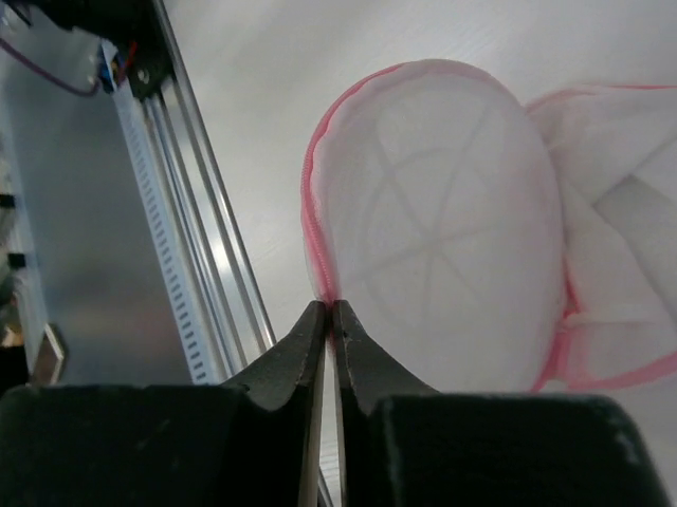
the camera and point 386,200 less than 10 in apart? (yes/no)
Yes.
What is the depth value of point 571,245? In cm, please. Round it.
22
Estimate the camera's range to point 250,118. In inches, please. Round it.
15
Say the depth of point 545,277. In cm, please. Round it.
21
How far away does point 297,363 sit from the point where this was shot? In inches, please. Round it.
4
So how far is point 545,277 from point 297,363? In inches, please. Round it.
7
